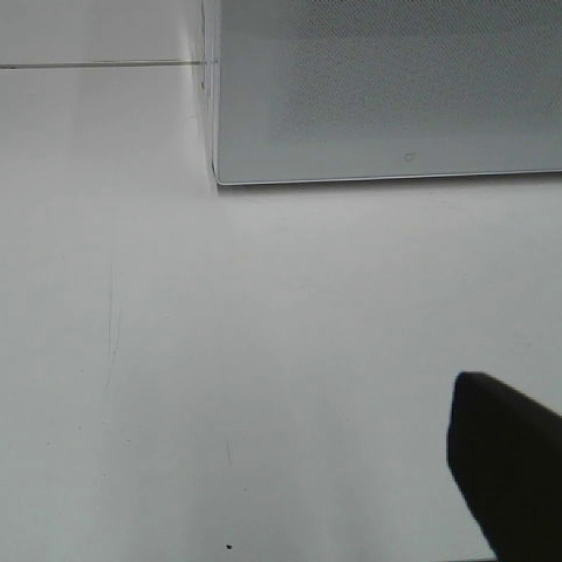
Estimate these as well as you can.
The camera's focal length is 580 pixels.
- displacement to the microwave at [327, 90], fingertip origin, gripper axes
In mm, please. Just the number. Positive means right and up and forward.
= +97, +31, +376
